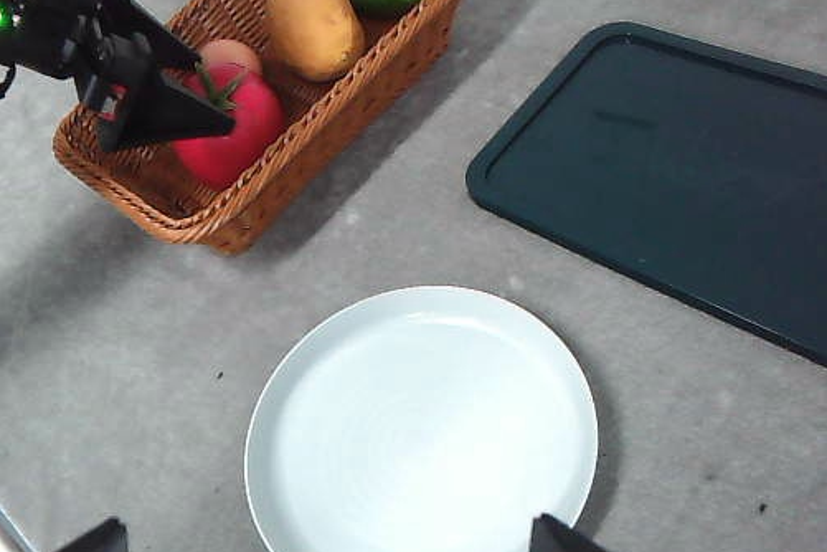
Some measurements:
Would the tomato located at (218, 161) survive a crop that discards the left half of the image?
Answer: no
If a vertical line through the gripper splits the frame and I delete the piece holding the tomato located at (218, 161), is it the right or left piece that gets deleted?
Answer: left
